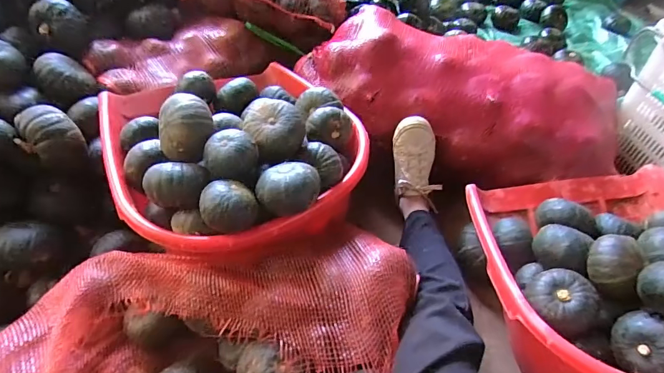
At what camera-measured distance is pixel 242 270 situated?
59.1 cm

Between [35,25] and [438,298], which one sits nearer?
[438,298]

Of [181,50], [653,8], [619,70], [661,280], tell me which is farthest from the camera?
[653,8]

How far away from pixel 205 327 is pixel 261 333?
82mm

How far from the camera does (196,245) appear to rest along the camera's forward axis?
0.585 metres

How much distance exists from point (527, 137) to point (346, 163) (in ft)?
1.192

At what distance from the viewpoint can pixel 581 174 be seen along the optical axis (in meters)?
0.801

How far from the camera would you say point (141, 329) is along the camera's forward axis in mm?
625

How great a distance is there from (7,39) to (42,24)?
67 millimetres

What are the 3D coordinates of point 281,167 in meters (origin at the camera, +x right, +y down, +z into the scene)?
(-0.078, -0.029, 0.621)

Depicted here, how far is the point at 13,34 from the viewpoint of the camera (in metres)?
0.789

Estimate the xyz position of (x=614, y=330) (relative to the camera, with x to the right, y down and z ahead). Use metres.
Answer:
(0.396, 0.202, 0.557)

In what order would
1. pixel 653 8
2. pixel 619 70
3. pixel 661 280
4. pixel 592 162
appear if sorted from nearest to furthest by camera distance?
1. pixel 661 280
2. pixel 592 162
3. pixel 619 70
4. pixel 653 8

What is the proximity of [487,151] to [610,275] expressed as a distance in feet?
1.050

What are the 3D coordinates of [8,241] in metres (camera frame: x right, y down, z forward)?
(-0.527, 0.090, 0.666)

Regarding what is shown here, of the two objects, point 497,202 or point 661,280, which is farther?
point 497,202

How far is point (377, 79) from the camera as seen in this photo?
835 millimetres

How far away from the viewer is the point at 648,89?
852mm

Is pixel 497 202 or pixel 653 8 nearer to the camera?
pixel 497 202

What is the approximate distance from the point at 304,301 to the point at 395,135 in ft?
1.295

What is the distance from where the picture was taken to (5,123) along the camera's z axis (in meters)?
0.695

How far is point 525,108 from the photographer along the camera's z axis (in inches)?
31.12

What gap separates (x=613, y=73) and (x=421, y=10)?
0.600 m
